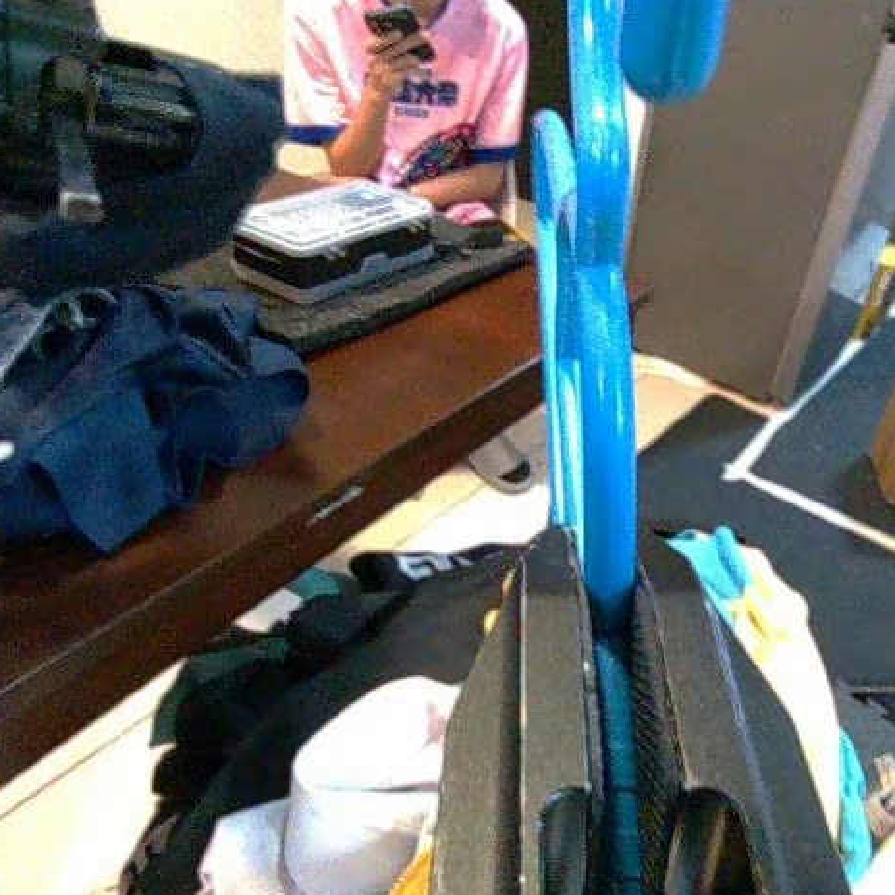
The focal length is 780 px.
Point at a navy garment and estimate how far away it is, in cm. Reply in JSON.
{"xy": [99, 436], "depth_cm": 36.5}
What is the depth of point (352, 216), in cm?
60.0
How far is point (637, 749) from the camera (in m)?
0.079
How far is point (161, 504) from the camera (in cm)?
39.1
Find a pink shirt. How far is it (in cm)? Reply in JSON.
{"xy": [456, 118], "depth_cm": 136.8}
